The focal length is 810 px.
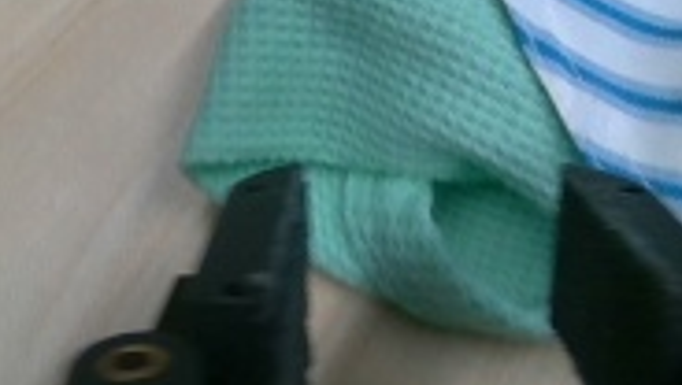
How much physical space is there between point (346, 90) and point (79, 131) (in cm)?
5.2

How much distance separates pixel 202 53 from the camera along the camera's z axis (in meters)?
0.154

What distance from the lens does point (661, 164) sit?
0.113 m

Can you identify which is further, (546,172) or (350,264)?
(350,264)

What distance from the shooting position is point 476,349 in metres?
0.137

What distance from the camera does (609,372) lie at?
3.28 inches

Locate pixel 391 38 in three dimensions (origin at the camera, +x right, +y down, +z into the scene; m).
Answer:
(0.008, -0.024, 0.124)

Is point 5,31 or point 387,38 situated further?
point 5,31

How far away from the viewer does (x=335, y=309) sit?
13.8cm

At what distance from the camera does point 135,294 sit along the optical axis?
0.449 ft

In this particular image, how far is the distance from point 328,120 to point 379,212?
0.017 m

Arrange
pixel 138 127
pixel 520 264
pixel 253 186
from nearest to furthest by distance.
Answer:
1. pixel 253 186
2. pixel 520 264
3. pixel 138 127

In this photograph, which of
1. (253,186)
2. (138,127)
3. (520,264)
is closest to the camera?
(253,186)

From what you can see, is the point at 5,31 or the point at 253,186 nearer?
the point at 253,186

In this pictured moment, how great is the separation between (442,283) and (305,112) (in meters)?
0.035

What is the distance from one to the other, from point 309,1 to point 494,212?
44mm

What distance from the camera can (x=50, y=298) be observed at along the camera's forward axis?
0.136 m

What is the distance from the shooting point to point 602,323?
0.085 m

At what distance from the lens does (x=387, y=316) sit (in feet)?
0.453

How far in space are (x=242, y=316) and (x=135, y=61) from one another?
0.303 ft

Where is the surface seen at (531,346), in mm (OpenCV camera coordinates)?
(33, 26, 137)

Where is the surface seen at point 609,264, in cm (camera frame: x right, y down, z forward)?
(2.8, 0.8, 8.3)

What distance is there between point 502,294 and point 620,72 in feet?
0.130
